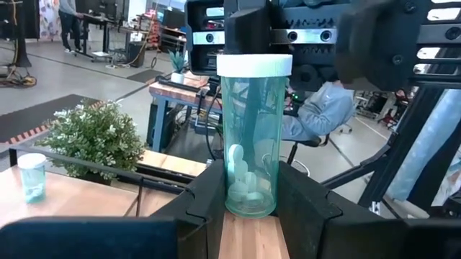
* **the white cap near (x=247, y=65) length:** 0.027 m
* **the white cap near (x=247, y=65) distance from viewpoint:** 0.079 m
